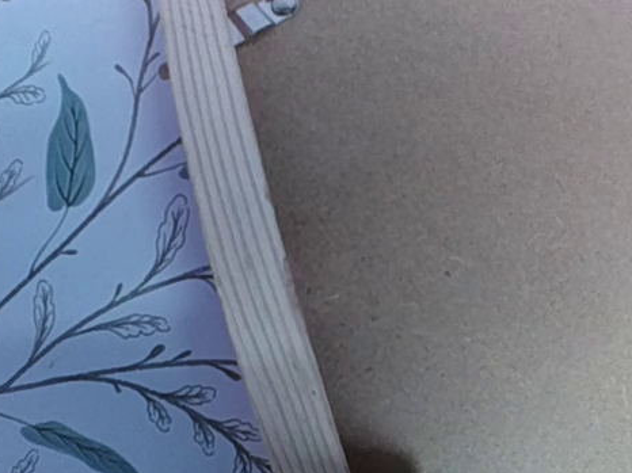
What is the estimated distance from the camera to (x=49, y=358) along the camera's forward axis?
0.093m

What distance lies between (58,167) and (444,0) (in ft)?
0.351

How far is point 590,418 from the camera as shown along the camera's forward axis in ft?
0.319

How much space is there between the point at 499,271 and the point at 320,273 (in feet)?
0.136

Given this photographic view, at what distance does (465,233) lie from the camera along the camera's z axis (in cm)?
10.2

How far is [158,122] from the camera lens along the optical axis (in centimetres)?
10.5

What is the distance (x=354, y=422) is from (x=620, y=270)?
8.0 centimetres

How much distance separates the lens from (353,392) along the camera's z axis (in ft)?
0.312

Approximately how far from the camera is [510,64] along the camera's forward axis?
0.359 feet

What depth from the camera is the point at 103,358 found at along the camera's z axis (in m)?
0.095

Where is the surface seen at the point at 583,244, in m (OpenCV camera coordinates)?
(0.068, 0.001, 0.104)

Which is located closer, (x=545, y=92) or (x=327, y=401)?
(x=327, y=401)

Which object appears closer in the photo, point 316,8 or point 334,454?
point 334,454

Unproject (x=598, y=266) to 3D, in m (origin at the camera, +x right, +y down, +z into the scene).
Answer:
(0.072, 0.007, 0.103)

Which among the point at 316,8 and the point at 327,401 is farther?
the point at 316,8

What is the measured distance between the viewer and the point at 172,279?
0.100 m

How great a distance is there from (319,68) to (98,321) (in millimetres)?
78

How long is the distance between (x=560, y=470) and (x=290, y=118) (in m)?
0.109

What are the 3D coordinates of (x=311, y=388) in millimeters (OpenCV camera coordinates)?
(-1, 29, 87)

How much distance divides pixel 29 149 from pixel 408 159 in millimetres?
92

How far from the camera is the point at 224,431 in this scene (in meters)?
0.097
